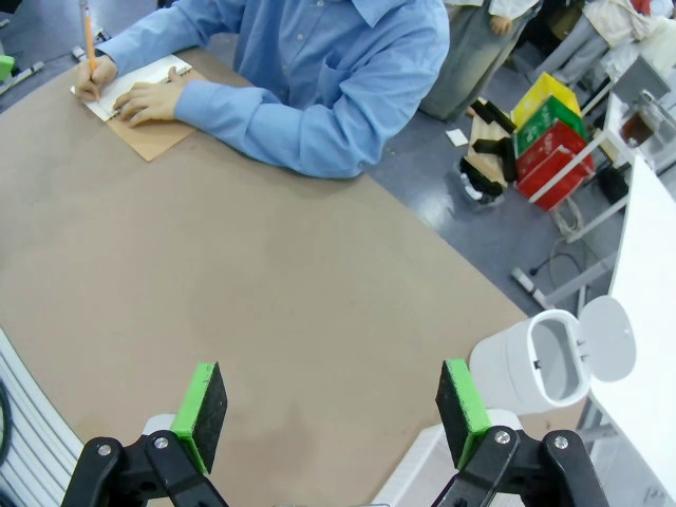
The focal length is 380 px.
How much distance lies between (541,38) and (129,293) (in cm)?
459.1

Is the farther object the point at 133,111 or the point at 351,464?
the point at 133,111

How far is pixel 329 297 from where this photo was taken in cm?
53.5

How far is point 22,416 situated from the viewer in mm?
432

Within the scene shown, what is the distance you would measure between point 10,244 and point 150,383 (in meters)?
0.311

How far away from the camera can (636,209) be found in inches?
38.50

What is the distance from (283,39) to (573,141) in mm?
1956

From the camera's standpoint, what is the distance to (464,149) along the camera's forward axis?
218.4 cm

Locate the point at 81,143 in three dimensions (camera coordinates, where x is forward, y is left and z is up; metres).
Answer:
(0.520, 0.428, 0.200)

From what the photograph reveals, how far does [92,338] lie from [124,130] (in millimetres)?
351

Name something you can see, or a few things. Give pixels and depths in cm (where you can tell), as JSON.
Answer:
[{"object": "white lidded bin", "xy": [544, 364]}, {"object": "notebook", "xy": [148, 135], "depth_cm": 56.0}]

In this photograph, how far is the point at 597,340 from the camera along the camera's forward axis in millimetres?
438

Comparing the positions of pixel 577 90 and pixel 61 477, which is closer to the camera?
pixel 61 477

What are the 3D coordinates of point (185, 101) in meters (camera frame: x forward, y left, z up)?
(0.551, 0.247, 0.260)

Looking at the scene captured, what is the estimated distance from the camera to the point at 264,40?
667 mm

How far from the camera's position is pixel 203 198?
544 millimetres

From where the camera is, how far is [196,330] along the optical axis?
46.4cm
